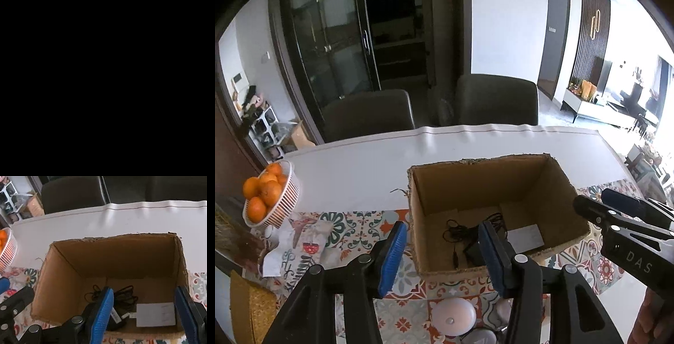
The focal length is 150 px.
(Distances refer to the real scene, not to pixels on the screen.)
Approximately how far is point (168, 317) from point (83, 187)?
1.941 feet

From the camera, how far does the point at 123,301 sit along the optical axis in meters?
0.319

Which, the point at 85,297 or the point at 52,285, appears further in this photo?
the point at 85,297

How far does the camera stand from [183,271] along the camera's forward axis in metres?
0.188

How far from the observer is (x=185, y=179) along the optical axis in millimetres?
536

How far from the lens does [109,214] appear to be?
53.8 cm

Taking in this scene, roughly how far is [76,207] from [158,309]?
22.46 inches

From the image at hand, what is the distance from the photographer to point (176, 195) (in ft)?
1.937

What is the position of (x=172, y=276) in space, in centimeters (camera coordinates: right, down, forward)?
(14.6, 3.7, 30.4)

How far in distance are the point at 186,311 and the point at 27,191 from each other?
2.086 meters

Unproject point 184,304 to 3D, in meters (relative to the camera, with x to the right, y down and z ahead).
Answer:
(0.049, 0.029, 0.084)

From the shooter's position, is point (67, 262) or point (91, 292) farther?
point (91, 292)

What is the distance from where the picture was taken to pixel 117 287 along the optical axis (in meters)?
0.353

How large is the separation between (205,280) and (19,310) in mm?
360

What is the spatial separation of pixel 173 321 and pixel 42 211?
1.983 metres

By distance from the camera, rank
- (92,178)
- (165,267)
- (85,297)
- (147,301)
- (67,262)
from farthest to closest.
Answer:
(92,178)
(85,297)
(67,262)
(147,301)
(165,267)

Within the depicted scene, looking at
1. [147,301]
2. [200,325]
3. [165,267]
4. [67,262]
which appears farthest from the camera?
[67,262]

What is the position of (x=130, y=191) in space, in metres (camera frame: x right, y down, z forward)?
(0.321, -0.905, 1.867)

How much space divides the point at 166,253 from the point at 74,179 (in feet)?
1.840

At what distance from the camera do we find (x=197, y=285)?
0.299m

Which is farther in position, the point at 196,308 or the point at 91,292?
the point at 91,292

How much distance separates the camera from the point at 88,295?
14.53 inches

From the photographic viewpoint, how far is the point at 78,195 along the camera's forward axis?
2.105ft
